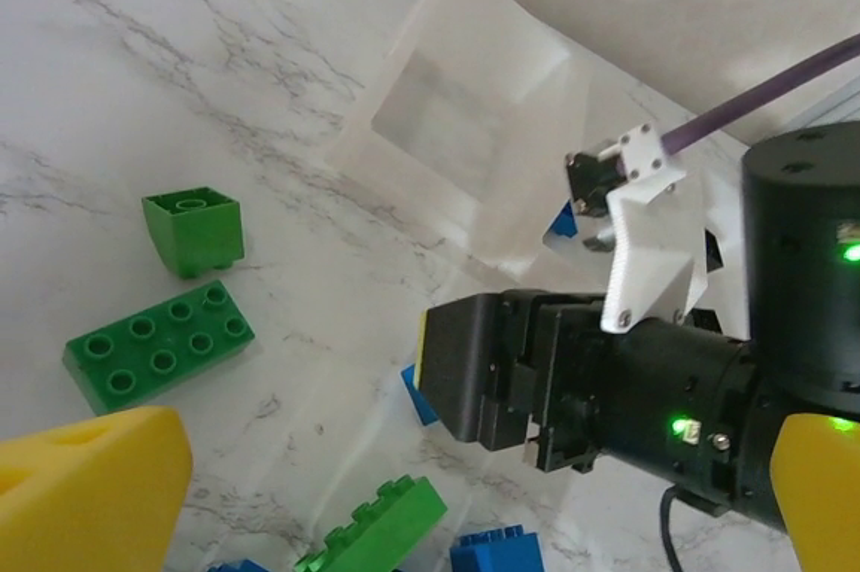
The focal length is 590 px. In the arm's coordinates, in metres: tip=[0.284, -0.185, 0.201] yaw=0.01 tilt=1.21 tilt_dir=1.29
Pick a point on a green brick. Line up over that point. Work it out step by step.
Green brick: pixel (140, 355)
Where the gripper would land: (186, 555)
Offset right in the picture ≈ -0.039 m
Offset up in the picture ≈ 0.064 m
Picture right, in the arm's axes = (cos(yaw), sin(yaw)) = (cos(0.01), sin(0.01)) = (1.000, 0.010)
Picture up, in the arm's axes = (-sin(yaw), cos(yaw)) = (-0.010, 1.000)
Move = offset right × picture right + offset up × picture up = -0.039 × (1.000, 0.010) + 0.064 × (-0.010, 1.000) = (-0.040, 0.064) m
Goal = tip + move = (0.284, -0.185) + (-0.040, 0.064) = (0.244, -0.121) m
Distance to move = √((-0.040)² + 0.064²) = 0.075 m
Lined up before moving (within 0.02 m)? 0.075 ≥ 0.02, so no
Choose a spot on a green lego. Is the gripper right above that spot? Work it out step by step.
Green lego: pixel (194, 225)
Where the gripper would land: (186, 555)
Offset right in the picture ≈ -0.038 m
Offset up in the picture ≈ 0.124 m
Picture right, in the arm's axes = (cos(yaw), sin(yaw)) = (cos(0.01), sin(0.01)) = (1.000, 0.010)
Picture up, in the arm's axes = (-sin(yaw), cos(yaw)) = (-0.010, 1.000)
Move = offset right × picture right + offset up × picture up = -0.038 × (1.000, 0.010) + 0.124 × (-0.010, 1.000) = (-0.039, 0.124) m
Goal = tip + move = (0.284, -0.185) + (-0.039, 0.124) = (0.245, -0.061) m
Distance to move = √((-0.039)² + 0.124²) = 0.130 m
Lined up (within 0.02 m)? 0.130 ≥ 0.02, so no
